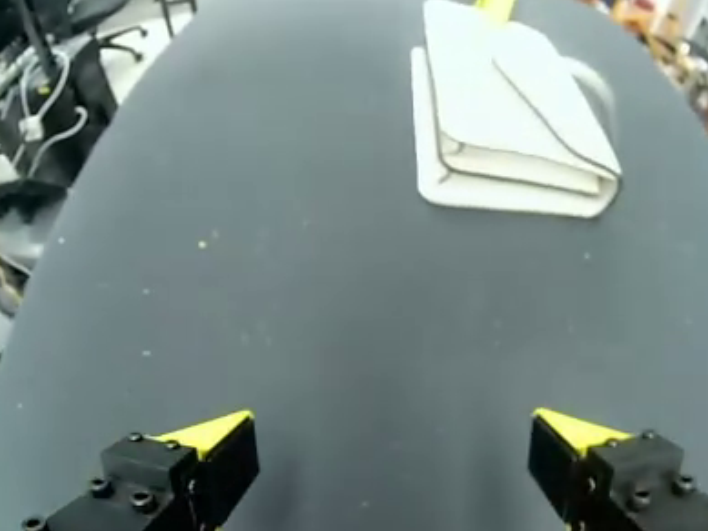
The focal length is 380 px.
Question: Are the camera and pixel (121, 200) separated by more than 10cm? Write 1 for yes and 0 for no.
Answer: 1

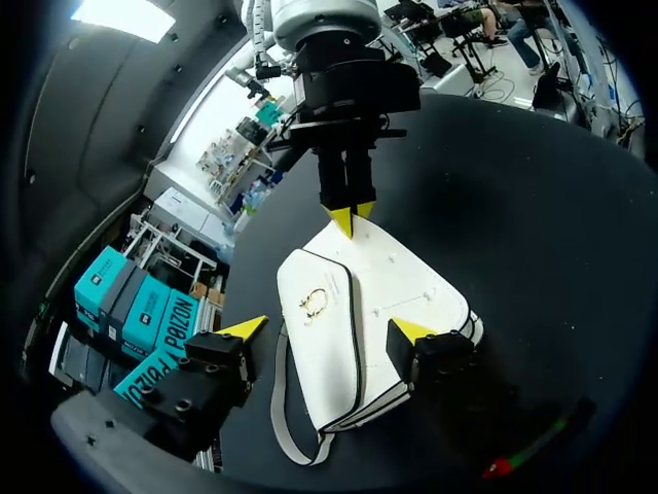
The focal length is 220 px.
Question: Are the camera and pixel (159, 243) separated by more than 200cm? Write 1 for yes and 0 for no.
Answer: 1

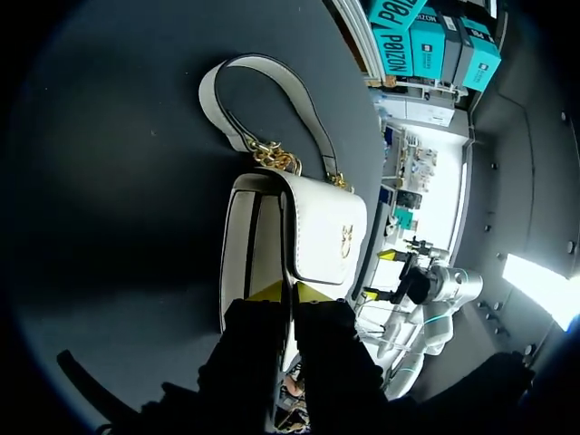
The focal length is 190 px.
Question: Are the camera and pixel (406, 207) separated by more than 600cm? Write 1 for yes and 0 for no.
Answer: 0

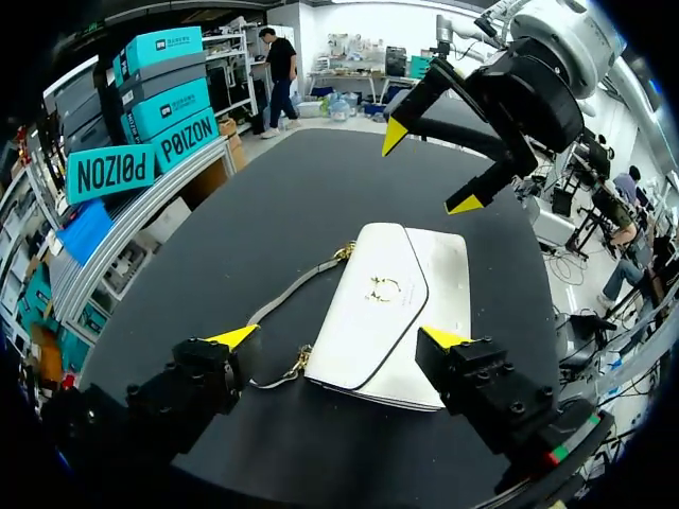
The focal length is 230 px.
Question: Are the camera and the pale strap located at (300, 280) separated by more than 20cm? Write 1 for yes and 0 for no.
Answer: 1

